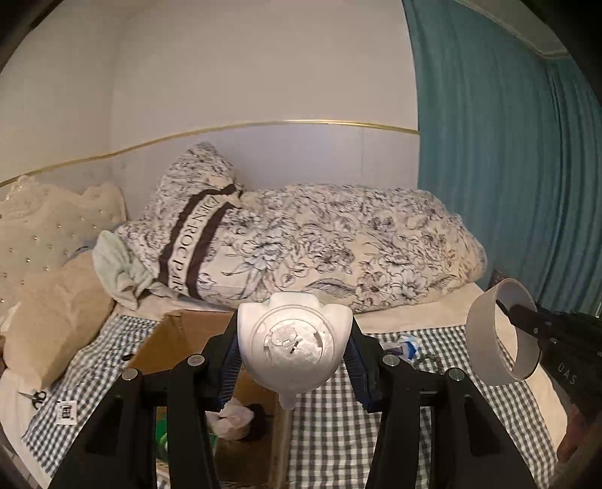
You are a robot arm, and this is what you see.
Query: depth from camera for pixel [280, 225]
Result: The z-distance from the camera to pixel [280, 225] is 631 mm.
Query: How much distance separates the camera from pixel [374, 438]?
Result: As far as I can tell, pixel [374, 438] is 276 mm from the camera.
Query: Report the depth value at pixel [133, 324].
Result: The range from the camera to pixel [133, 324] is 523 mm.
Query: Depth reading at pixel [162, 156]?
Result: The camera is separated from pixel [162, 156] by 1215 mm.
